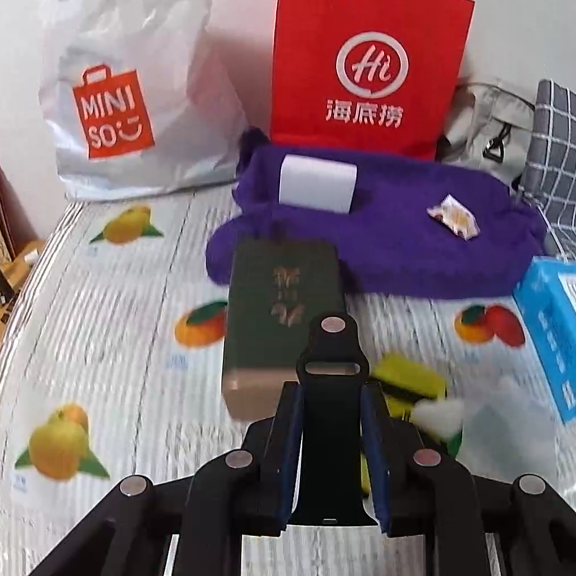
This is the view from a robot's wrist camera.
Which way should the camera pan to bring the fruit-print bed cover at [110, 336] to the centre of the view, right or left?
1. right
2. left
2. left
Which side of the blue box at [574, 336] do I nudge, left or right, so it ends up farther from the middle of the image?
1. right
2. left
2. left
